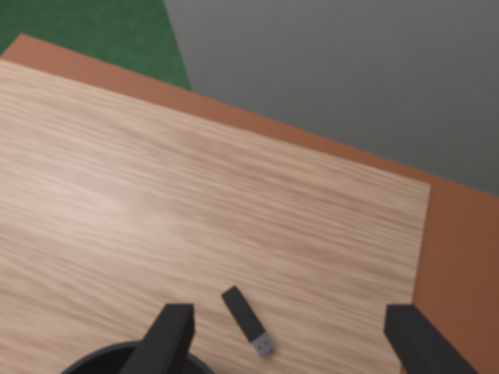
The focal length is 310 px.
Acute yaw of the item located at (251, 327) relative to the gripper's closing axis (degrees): 55
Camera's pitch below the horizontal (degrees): 66
